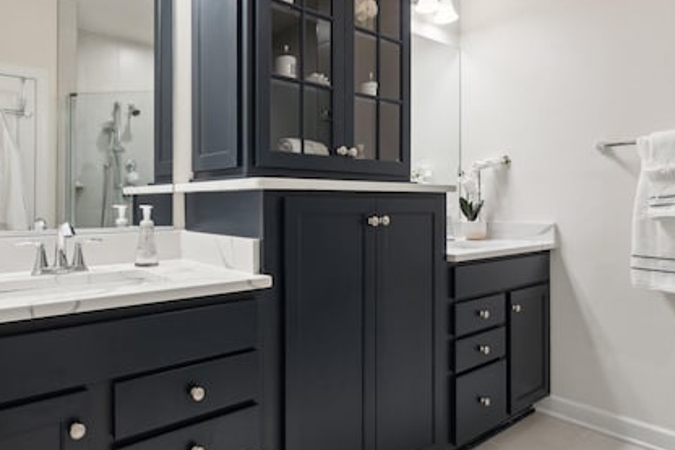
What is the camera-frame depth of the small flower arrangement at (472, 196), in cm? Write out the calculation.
Edges: (469, 169), (474, 221)
Real size parallel to the image plane ≈ 31.1 cm
Size in the image = sqrt((474 - 469)^2 + (221 - 169)^2) = 52 px
Focal length ≈ 480 px
Distance from the camera = focal length * real size / size in the image = 480 * 31.1 / 52 = 287.1 cm
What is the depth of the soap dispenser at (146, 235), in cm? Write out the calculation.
Edges: (146, 204), (146, 266)
Real size parallel to the image plane ≈ 21.1 cm
Size in the image = 266 - 204 = 62 px
Distance from the camera = focal length * real size / size in the image = 480 * 21.1 / 62 = 163.4 cm
